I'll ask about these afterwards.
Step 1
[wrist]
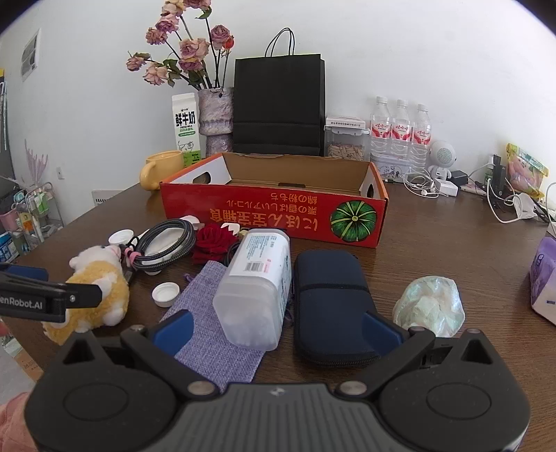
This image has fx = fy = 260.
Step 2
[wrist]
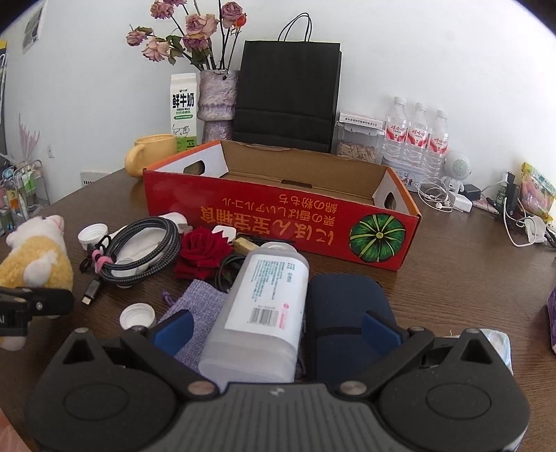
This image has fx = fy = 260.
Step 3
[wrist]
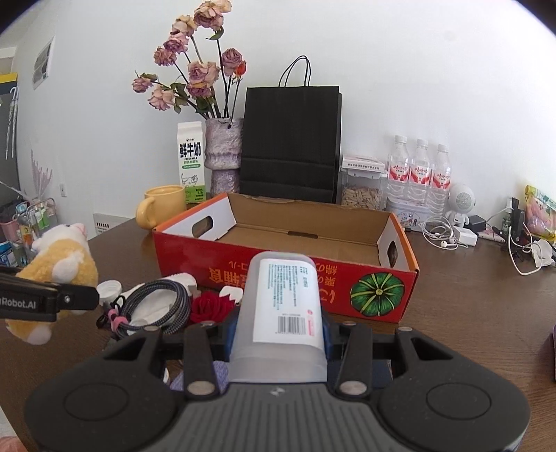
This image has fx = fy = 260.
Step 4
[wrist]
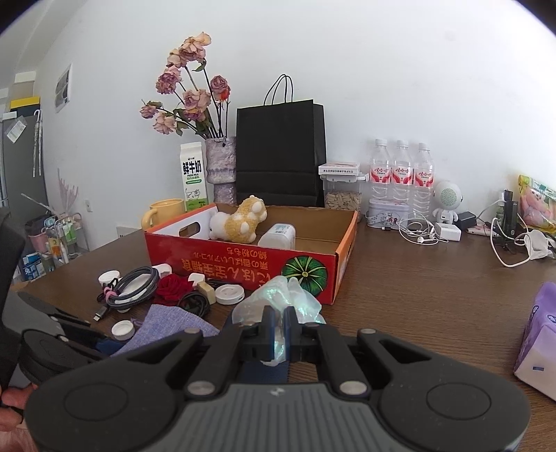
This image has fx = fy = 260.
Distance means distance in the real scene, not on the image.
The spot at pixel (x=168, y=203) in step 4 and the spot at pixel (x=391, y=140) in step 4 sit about 65.8 centimetres from each other.
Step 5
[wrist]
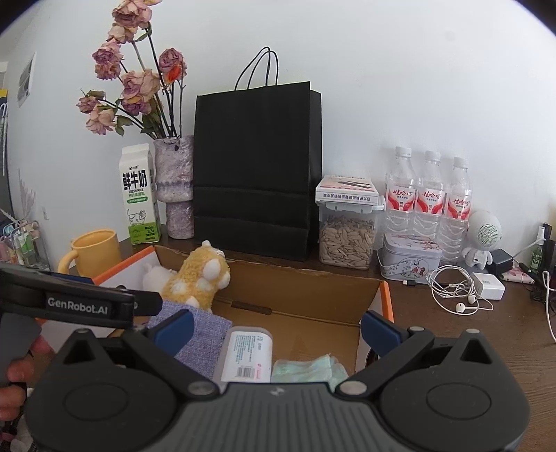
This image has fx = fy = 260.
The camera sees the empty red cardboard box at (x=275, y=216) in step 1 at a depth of 34.0 centimetres.
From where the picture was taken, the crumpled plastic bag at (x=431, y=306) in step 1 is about 16.9 centimetres away.
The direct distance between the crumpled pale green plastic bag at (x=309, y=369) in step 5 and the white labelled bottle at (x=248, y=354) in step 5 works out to 4.7 centimetres.
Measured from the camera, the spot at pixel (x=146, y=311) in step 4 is 31.2 centimetres away.
